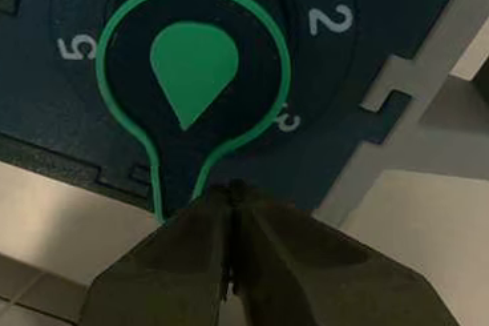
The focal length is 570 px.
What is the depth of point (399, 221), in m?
0.272
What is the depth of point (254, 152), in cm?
15.1
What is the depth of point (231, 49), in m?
0.113
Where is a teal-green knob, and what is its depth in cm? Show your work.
Location: (194, 69)
Edges: (117, 120), (286, 42)
Span in pixels = √((286 − 117)² + (120 − 42)²) = 186 px
Physical span ≈ 4.1 cm
Distance from the camera = focal length × physical span / span in pixels = 570 × 4.1 / 186 = 12.6 cm
